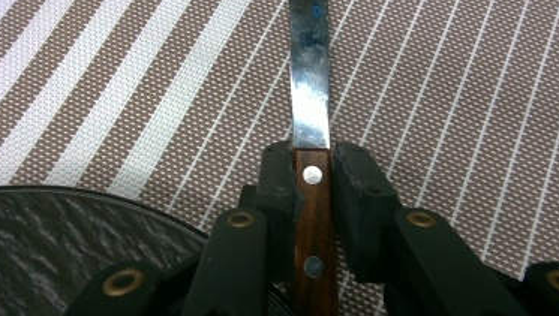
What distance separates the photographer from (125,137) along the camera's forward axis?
0.119 m

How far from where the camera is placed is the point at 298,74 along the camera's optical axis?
9.5 centimetres

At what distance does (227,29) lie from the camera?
127mm

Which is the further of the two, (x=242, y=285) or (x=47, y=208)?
(x=47, y=208)

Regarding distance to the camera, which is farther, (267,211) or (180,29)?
(180,29)

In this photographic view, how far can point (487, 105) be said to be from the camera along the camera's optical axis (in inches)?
4.56

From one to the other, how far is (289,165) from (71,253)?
0.218ft

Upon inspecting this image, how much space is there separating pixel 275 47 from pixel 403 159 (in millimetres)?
64

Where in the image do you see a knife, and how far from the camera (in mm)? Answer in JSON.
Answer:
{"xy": [309, 98], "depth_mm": 94}

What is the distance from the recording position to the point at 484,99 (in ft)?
0.381

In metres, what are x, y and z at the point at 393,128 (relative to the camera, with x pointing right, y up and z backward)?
(0.041, 0.011, -0.115)

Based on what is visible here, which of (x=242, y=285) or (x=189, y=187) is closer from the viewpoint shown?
(x=242, y=285)

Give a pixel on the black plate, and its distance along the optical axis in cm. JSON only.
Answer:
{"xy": [44, 232], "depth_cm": 9.3}

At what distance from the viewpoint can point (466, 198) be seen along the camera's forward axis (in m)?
0.109

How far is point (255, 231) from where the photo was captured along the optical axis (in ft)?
0.211

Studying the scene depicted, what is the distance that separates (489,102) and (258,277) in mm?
109

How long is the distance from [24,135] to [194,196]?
2.70 inches

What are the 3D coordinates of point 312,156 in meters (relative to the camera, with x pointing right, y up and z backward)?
(0.009, 0.000, -0.089)

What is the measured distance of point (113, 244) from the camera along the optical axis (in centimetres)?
9.1
